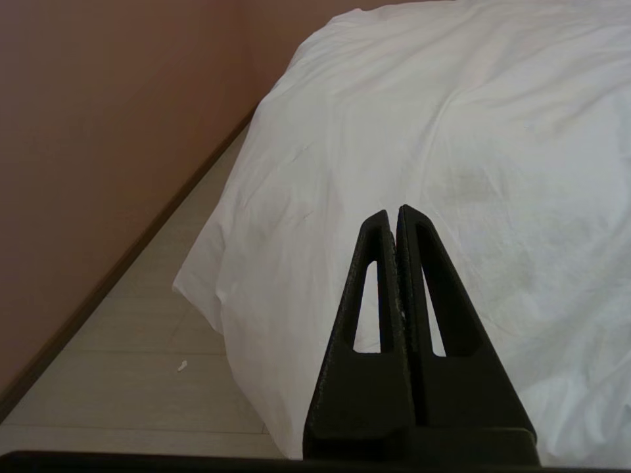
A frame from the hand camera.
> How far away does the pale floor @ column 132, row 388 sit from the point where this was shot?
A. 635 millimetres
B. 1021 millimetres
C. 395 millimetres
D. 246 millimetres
B.
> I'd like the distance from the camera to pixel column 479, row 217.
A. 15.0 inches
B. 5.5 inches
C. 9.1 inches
A.
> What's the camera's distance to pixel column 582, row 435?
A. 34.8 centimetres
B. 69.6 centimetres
A.
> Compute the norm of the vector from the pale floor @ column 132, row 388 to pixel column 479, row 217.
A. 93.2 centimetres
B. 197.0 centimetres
A.
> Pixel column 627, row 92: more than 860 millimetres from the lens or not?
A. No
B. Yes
A.
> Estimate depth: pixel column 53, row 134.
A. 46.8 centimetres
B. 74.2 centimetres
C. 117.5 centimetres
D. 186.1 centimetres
C.
